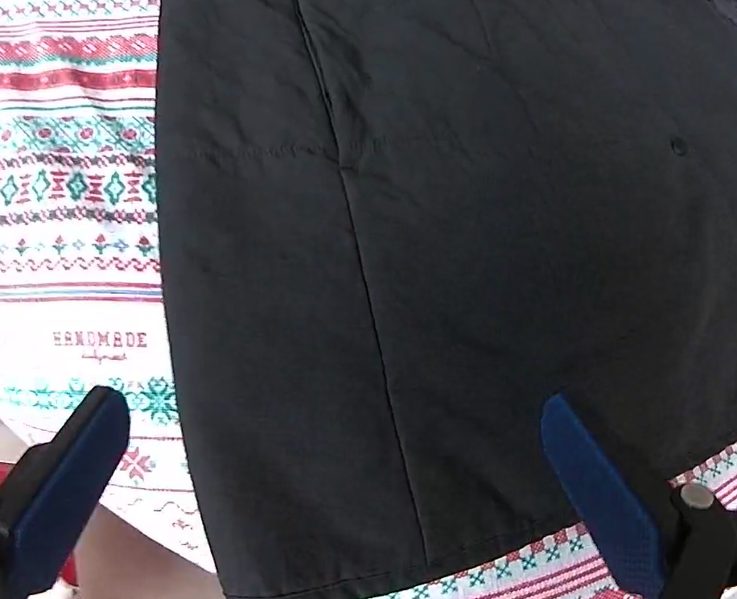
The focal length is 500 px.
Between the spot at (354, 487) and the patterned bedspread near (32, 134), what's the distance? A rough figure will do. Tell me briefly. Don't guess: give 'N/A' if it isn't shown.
205 millimeters or so.
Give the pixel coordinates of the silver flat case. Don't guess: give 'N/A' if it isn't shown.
N/A
